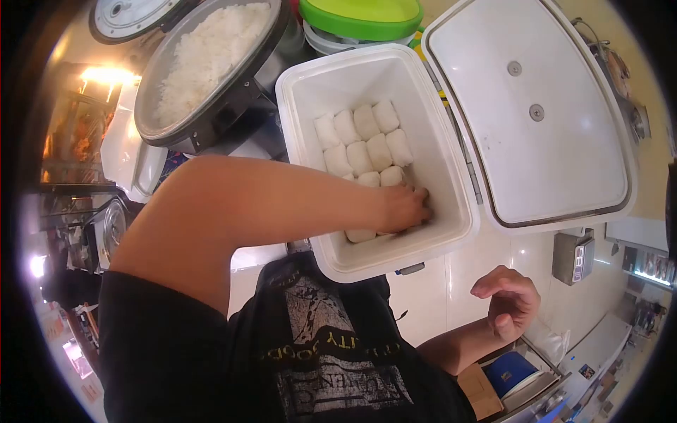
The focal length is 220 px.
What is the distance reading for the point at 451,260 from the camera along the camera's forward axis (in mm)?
1421

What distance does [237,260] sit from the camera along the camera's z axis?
51.5cm

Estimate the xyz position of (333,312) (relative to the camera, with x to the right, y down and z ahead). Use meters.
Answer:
(-0.024, 0.116, 0.231)

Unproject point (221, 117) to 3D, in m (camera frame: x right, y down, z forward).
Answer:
(-0.174, -0.123, 0.225)

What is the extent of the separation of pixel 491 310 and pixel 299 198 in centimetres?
30.4

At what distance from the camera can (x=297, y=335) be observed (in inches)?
8.16

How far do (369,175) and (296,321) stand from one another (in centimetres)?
29.5

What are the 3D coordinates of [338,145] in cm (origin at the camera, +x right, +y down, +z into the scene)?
(-3.2, -13.4, 42.6)

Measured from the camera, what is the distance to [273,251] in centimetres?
51.8

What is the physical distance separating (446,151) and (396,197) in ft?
0.329

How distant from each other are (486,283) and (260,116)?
35.7 cm

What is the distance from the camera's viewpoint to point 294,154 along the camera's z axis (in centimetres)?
27.0

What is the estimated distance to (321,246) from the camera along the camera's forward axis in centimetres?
27.0

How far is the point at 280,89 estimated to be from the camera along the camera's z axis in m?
0.271

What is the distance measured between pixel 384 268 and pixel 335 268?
0.062 meters

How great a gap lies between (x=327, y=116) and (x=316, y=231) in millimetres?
309

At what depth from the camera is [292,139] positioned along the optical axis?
0.270 meters

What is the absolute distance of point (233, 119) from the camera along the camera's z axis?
22.3 centimetres
